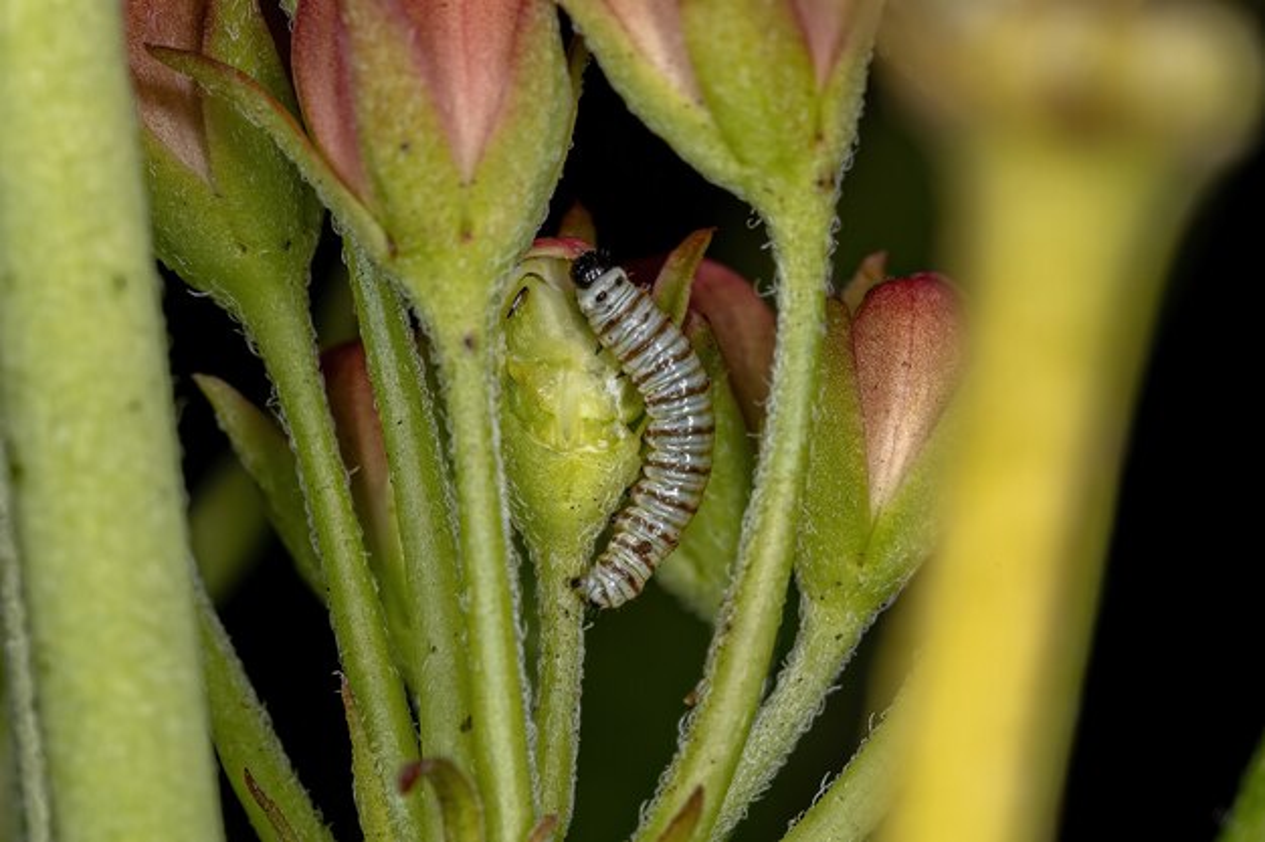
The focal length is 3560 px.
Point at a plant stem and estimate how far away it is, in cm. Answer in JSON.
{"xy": [340, 544], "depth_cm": 6.7}
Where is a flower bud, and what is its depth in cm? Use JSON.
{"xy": [560, 414], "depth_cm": 6.7}
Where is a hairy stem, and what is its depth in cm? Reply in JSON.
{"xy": [417, 515], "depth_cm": 6.7}
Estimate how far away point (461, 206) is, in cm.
6.3
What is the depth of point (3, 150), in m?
0.06
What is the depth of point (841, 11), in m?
0.06
